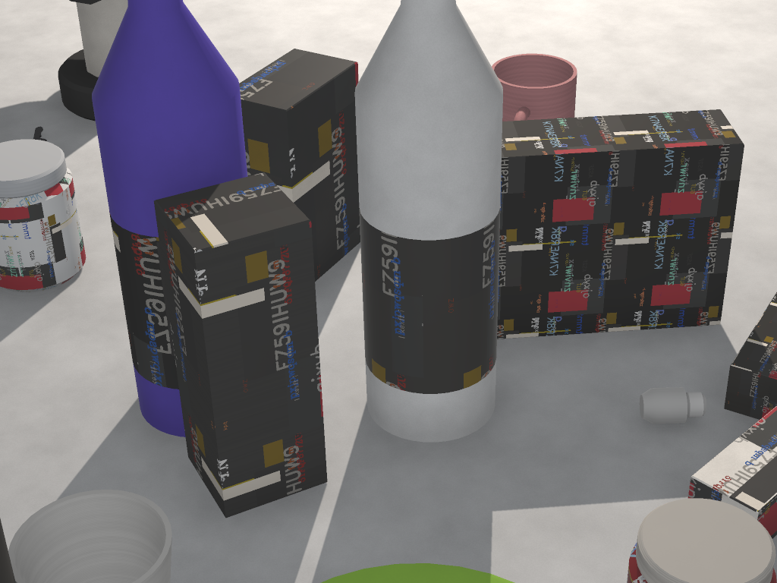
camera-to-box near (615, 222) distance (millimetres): 937
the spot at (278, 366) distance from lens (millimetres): 790
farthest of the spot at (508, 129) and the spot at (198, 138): spot at (508, 129)
